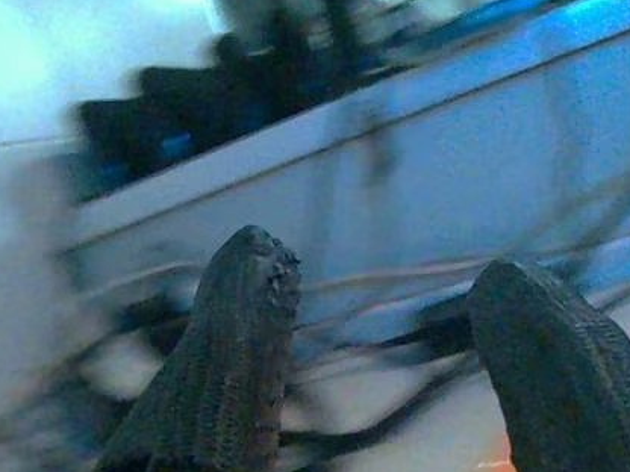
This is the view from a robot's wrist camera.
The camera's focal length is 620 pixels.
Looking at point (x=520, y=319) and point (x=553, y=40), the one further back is point (x=553, y=40).
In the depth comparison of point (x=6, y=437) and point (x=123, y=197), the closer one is point (x=6, y=437).
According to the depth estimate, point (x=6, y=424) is 55 cm from the camera.
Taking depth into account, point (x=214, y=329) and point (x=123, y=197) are 58 cm apart.
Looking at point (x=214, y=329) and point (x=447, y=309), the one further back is point (x=447, y=309).
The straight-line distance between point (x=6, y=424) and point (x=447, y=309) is 40 cm.
